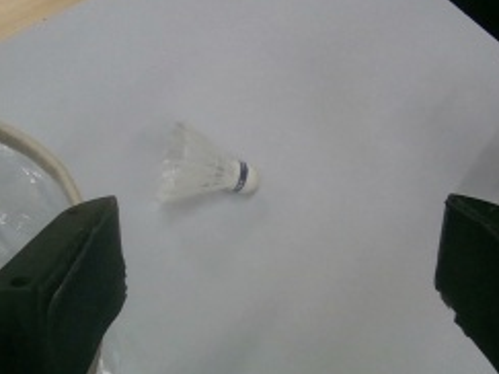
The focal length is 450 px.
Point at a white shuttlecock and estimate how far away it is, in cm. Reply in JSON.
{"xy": [202, 169], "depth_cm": 33.6}
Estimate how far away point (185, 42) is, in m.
0.426
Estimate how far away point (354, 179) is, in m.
0.412
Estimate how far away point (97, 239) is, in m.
0.084
